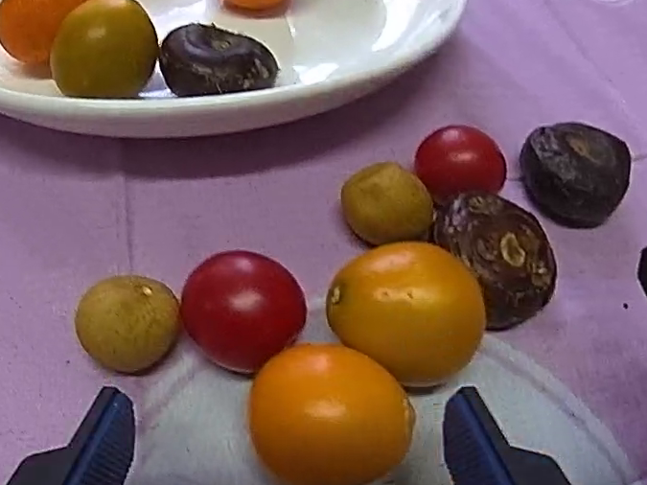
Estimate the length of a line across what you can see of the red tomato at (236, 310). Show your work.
Actual size ~ 2.9 cm
Edges: (199, 346), (284, 267)
Apparent size = sqrt((284 - 199)**2 + (346 - 267)**2) = 116 px
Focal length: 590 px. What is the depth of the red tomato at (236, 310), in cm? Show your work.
Depth = focal length * actual size / apparent size = 590 * 2.9 / 116 = 14.8 cm
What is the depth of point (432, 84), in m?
0.241
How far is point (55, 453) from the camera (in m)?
0.092
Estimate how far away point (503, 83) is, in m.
0.247
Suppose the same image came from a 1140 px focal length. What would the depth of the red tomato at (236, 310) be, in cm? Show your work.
Depth = focal length * actual size / apparent size = 1140 * 2.9 / 116 = 28.5 cm
